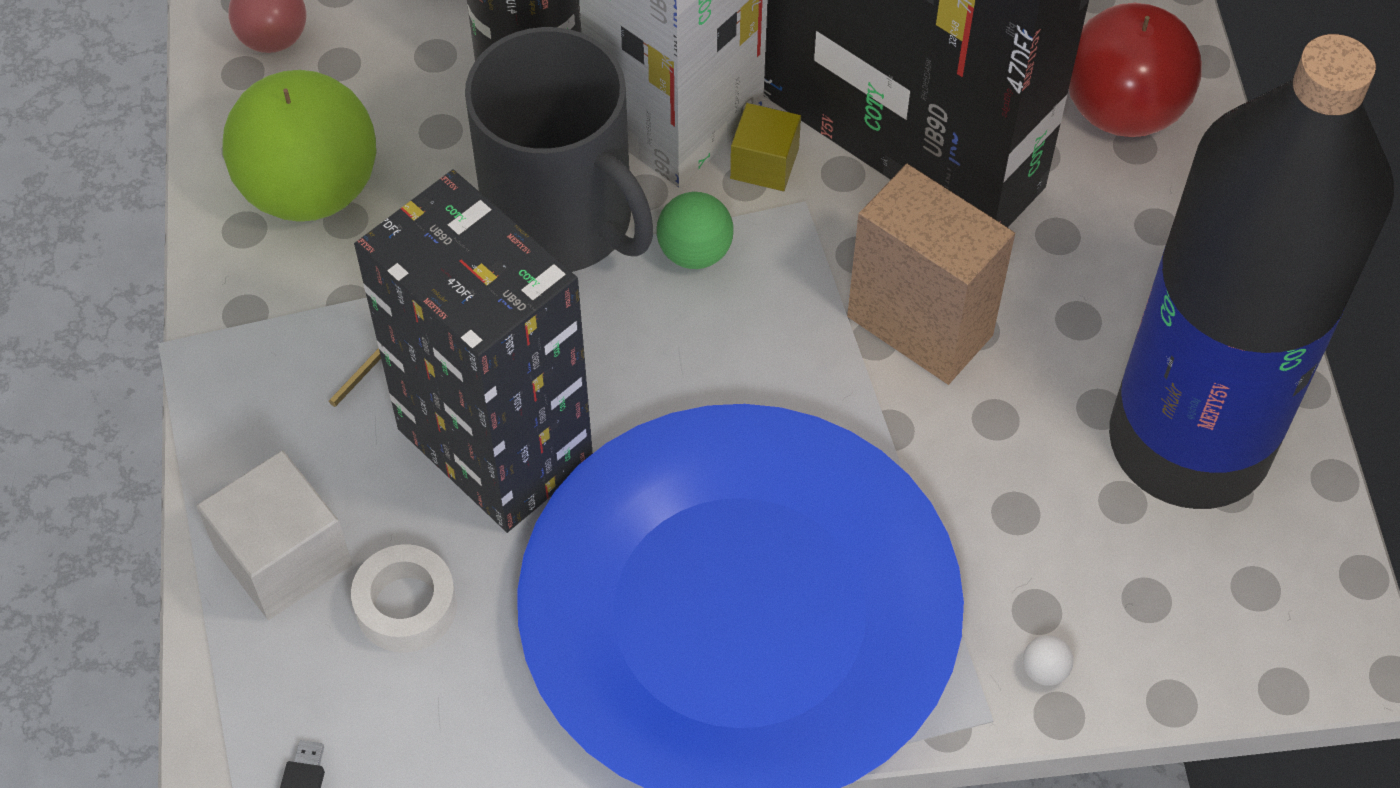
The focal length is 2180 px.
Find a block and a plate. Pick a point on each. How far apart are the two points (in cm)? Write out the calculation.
Block: at (275, 534), depth ≈ 107.5 cm
Plate: at (740, 602), depth ≈ 110.8 cm
Gap in the image plane ≈ 23.3 cm
Depth gap = 110.8 − 107.5 = 3.3 cm
Total distance = √(gap in the image plane² + depth gap²) = √(23.3² + 3.3²) = 23.5 cm
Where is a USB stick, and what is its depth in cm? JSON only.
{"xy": [305, 767], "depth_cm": 105.9}
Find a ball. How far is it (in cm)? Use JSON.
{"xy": [1048, 660], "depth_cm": 107.2}
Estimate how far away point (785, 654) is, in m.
1.093
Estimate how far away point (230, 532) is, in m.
1.075
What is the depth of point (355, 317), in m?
1.201
